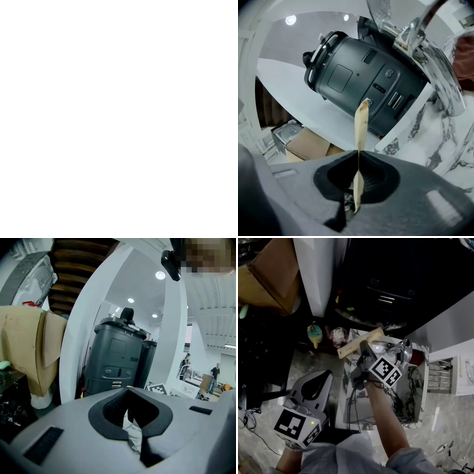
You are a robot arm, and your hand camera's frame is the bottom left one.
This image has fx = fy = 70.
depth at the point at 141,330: 655 mm
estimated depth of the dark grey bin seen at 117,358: 666 mm
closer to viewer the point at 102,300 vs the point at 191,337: the point at 102,300
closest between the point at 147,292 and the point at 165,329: the point at 165,329
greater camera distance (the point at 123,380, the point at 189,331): the point at 189,331
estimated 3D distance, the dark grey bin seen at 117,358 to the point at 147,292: 5583 mm
